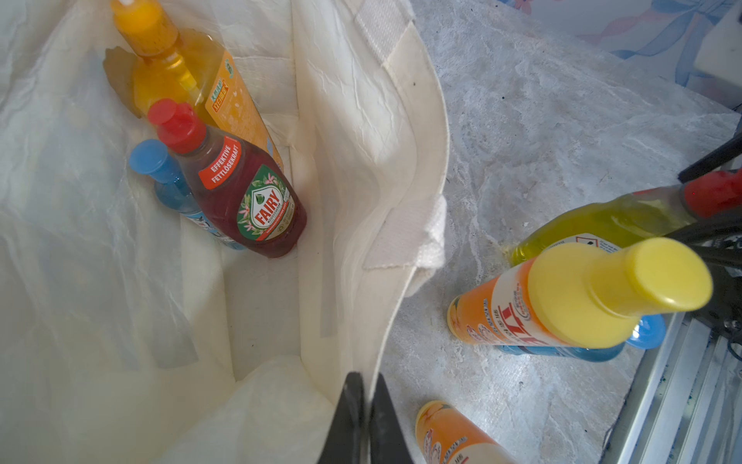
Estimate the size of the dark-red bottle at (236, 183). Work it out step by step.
Real size ~ 18.4 cm
Edges: (181, 103), (285, 254)
Size in the image = sqrt((285 - 181)**2 + (254 - 103)**2) = 183 px
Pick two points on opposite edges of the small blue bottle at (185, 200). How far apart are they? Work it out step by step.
Real size ~ 13.6 cm
Edges: (137, 144), (224, 244)
Size in the image = sqrt((224 - 137)**2 + (244 - 144)**2) = 133 px
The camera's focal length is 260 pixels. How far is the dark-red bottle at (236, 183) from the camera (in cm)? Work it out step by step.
Distance = focal length * real size / size in the image = 260 * 18.4 / 183 = 26.1 cm
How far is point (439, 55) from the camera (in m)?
0.449
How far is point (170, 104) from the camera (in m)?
0.175
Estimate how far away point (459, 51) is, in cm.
45.1
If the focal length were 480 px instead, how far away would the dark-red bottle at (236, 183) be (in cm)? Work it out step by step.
Distance = focal length * real size / size in the image = 480 * 18.4 / 183 = 48.3 cm
